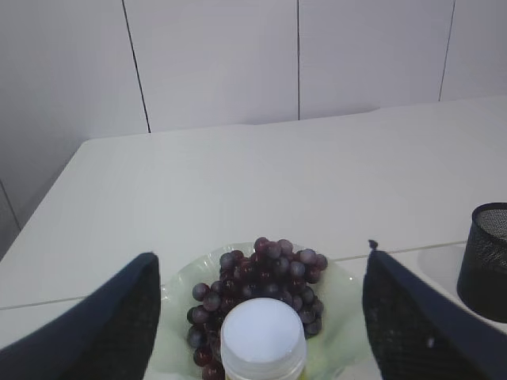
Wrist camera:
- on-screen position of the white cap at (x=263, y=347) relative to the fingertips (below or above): Below
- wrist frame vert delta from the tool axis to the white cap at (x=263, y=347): 6.3 centimeters down
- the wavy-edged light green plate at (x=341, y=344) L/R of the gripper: Right
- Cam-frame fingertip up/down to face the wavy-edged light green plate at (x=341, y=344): Down
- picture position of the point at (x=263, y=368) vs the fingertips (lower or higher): Lower
